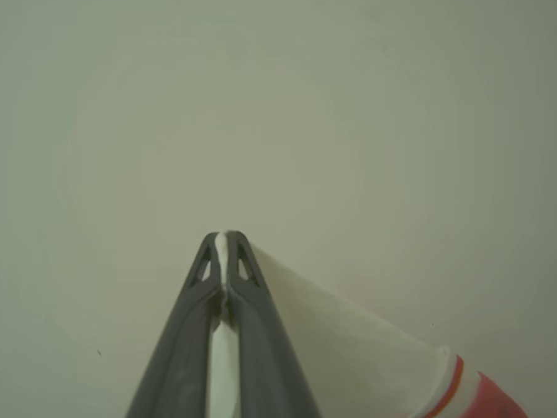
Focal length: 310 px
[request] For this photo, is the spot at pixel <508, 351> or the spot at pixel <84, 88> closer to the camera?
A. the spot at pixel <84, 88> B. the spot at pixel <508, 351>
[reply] B
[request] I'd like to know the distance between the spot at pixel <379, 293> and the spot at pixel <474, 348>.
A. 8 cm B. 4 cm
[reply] A
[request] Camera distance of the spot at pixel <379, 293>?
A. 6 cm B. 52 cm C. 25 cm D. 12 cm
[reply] C
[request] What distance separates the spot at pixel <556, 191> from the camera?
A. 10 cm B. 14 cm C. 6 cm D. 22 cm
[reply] D
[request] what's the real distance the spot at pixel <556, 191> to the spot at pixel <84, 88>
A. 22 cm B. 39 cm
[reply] B
